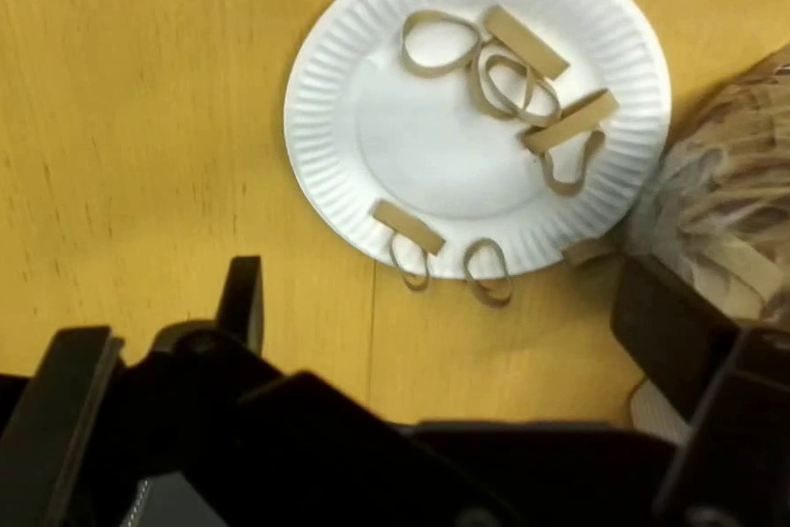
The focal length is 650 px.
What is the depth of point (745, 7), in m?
0.35
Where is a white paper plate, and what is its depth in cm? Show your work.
Location: (441, 146)
Edges: (288, 155), (666, 64)
Size in the image = sqrt((666 - 288)^2 + (155 - 64)^2) = 389 px
Actual size ≈ 22.9 cm
Depth = focal length * actual size / size in the image = 650 * 22.9 / 389 = 38.3 cm
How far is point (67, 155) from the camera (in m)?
0.48
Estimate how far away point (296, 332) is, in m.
0.54
